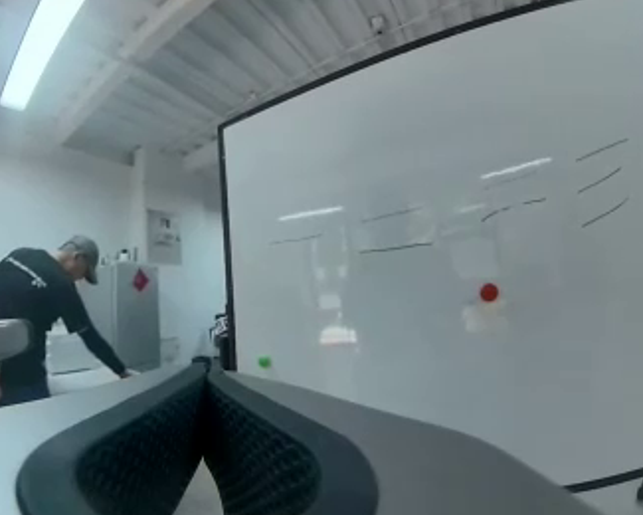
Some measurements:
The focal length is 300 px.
In this picture, how far from the camera is point (212, 296)? Answer in a sentence.
Answer:
It's about 12.8 feet away.
I'd like the distance from the camera to point (95, 171). Tell me briefly.
Answer:
Roughly 8.6 feet.
Please give distance of point (264, 151) from point (272, 199). Tell me briefly.
Answer:
Estimated: 0.5 feet.
What's the range from the camera to point (272, 199)? Tell me briefly.
Answer:
Roughly 2.5 feet from the viewpoint.
